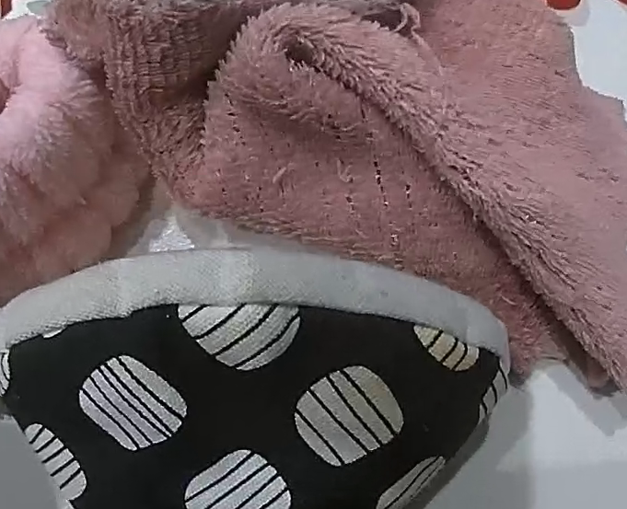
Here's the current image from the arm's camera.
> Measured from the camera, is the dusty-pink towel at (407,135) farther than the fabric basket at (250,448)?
Yes.
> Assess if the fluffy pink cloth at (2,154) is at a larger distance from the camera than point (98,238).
No.
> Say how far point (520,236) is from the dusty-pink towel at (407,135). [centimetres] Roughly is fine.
3 cm.
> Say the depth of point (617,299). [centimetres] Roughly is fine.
11 cm.
